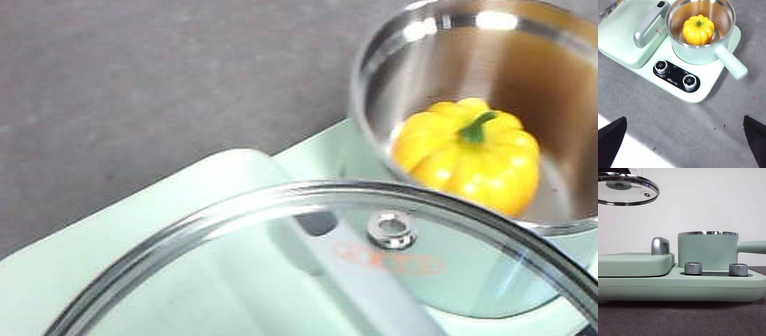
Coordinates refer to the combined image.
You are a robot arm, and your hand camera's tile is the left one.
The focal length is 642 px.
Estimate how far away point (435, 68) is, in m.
0.37
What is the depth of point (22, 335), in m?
0.28
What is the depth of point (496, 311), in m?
0.33
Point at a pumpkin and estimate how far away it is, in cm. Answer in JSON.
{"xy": [467, 152], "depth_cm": 33.8}
